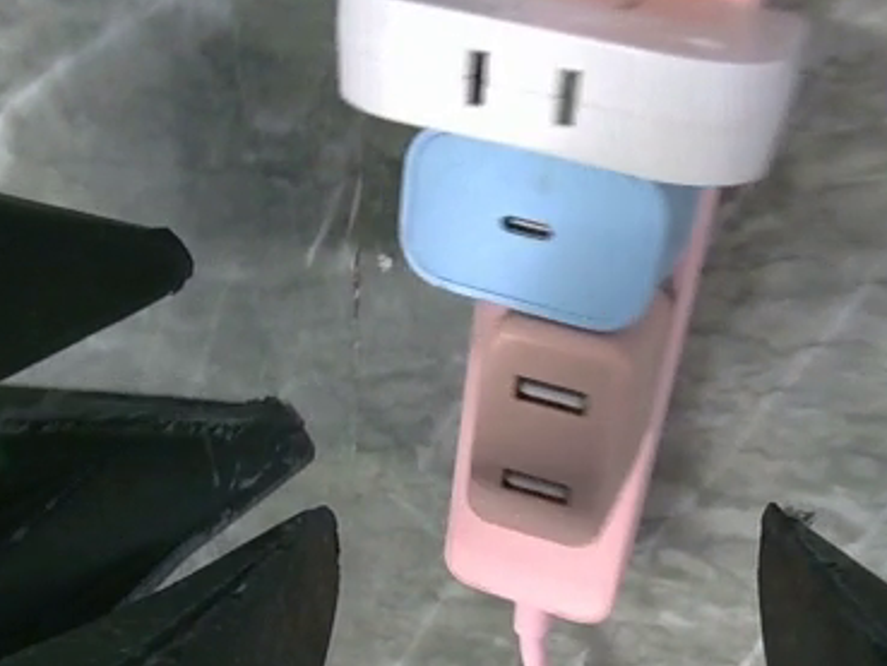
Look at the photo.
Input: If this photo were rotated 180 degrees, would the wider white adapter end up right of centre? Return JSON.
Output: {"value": "no"}
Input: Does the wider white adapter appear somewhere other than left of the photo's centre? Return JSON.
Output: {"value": "yes"}
